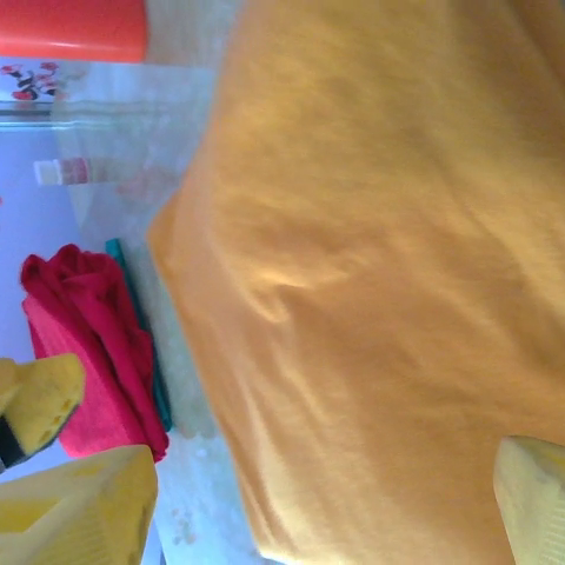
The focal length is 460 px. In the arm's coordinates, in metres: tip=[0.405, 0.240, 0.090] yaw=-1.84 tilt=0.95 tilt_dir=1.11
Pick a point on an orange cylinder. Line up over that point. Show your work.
Orange cylinder: at (84, 30)
Where the gripper would land: (479, 386)
Error right in the image ≈ -0.268 m
Error up in the image ≈ 0.138 m
Image right, in the arm's axes = (cos(yaw), sin(yaw)) = (cos(-1.84), sin(-1.84)) = (-0.266, -0.964)
Image up, in the arm's axes = (-sin(yaw), cos(yaw)) = (0.964, -0.266)
Move = error right × image right + error up × image up = -0.268 × (-0.266, -0.964) + 0.138 × (0.964, -0.266) = (0.204, 0.222) m
Target = tip + move = (0.405, 0.240) + (0.204, 0.222) = (0.609, 0.462) m
Length of the move = √(0.204² + 0.222²) = 0.301 m
Lined up before moving (within 0.02 m)? 0.301 ≥ 0.02, so no
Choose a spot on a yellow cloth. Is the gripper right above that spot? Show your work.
Yellow cloth: at (421, 256)
Where the gripper would land: (479, 386)
Error right in the image ≈ -0.016 m
Error up in the image ≈ 0.033 m
Image right, in the arm's axes = (cos(yaw), sin(yaw)) = (cos(-1.84), sin(-1.84)) = (-0.266, -0.964)
Image up, in the arm's axes = (-sin(yaw), cos(yaw)) = (0.964, -0.266)
Move = error right × image right + error up × image up = -0.016 × (-0.266, -0.964) + 0.033 × (0.964, -0.266) = (0.036, 0.007) m
Target = tip + move = (0.405, 0.240) + (0.036, 0.007) = (0.441, 0.247) m
Length of the move = √(0.036² + 0.007²) = 0.037 m
Lined up (within 0.02 m)? 0.037 ≥ 0.02, so no
